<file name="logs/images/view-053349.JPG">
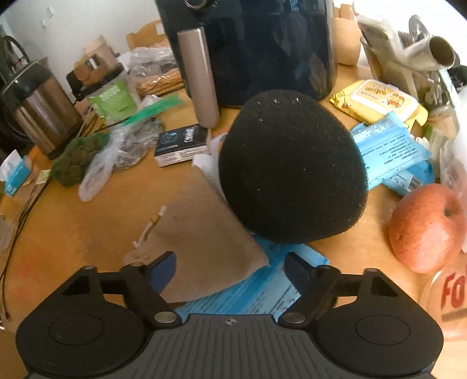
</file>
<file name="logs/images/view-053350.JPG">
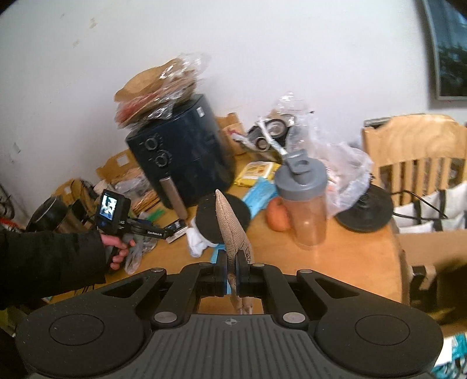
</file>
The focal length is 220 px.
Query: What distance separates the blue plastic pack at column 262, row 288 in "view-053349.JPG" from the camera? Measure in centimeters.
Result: 15.6
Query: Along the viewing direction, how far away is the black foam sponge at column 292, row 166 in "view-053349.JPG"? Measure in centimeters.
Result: 13.9
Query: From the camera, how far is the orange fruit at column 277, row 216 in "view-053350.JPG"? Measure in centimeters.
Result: 44.4
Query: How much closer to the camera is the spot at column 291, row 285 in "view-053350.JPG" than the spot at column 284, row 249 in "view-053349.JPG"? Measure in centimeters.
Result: 7.5
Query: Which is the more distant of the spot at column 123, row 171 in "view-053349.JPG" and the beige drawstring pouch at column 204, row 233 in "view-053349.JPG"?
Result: spot at column 123, row 171 in "view-053349.JPG"
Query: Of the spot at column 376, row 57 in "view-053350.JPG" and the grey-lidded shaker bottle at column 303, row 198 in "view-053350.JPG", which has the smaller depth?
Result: grey-lidded shaker bottle at column 303, row 198 in "view-053350.JPG"
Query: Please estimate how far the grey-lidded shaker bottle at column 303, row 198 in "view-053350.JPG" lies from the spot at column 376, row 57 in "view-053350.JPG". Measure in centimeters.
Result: 75.1
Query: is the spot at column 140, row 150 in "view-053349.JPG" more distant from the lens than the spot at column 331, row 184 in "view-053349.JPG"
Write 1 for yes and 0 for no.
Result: 1
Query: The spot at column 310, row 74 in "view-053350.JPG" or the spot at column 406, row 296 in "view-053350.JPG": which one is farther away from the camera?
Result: spot at column 310, row 74 in "view-053350.JPG"
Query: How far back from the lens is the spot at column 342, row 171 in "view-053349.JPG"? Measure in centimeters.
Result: 15.1
